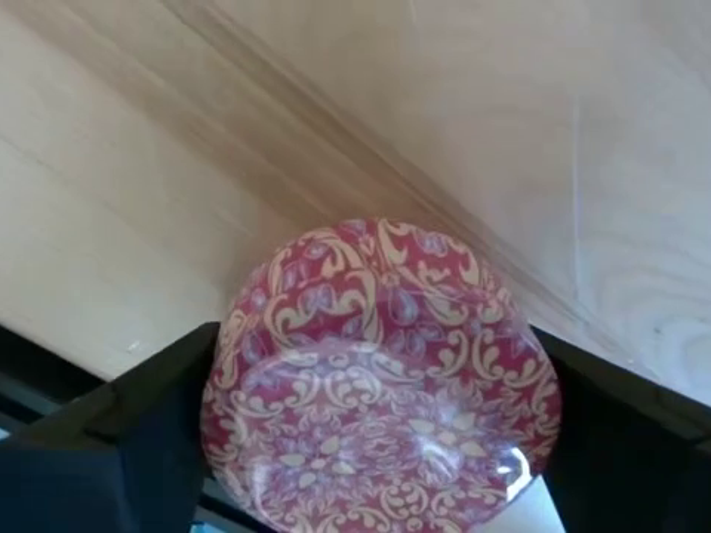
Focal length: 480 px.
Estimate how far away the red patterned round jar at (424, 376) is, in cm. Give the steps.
Physical size ≈ 5.8 cm
Opposite edges: (209, 376), (556, 376)
Apparent size = 556 − 209 = 347 px
Depth = focal length × physical size ÷ apparent size = 480 × 5.8 ÷ 347 = 8.0 cm
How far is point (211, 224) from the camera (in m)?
0.11
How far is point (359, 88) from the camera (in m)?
0.09
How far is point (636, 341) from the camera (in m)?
0.12
